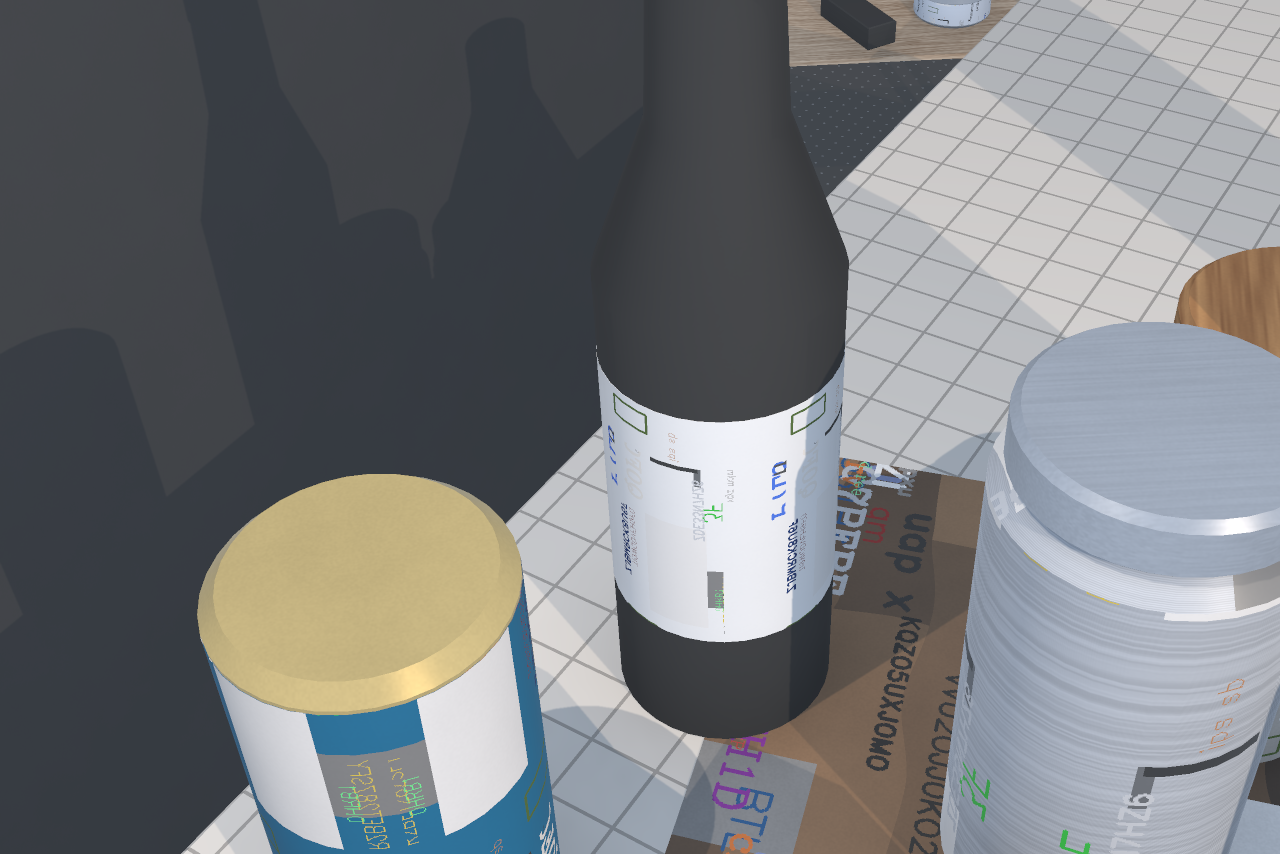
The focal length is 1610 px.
Prompt: I need the actual distance from the spot at pixel (x=288, y=382) to the spot at pixel (x=354, y=255), not the on-screen one.
(A) 6.9 cm
(B) 4.7 cm
Response: A

Prompt: Looking at this photo, what's the depth of the spot at pixel (x=354, y=255)?
(A) 117.9 cm
(B) 77.1 cm
(C) 180.5 cm
Response: B

Prompt: what's the real distance the spot at pixel (x=1027, y=693) to the spot at pixel (x=159, y=2)
(A) 9.5 cm
(B) 44.6 cm
(C) 20.6 cm
(D) 4.4 cm
Response: B

Prompt: In terms of distance to the camera, which is greater: the spot at pixel (x=1027, y=693) or the spot at pixel (x=664, y=635)?
(A) the spot at pixel (x=1027, y=693)
(B) the spot at pixel (x=664, y=635)
Response: B

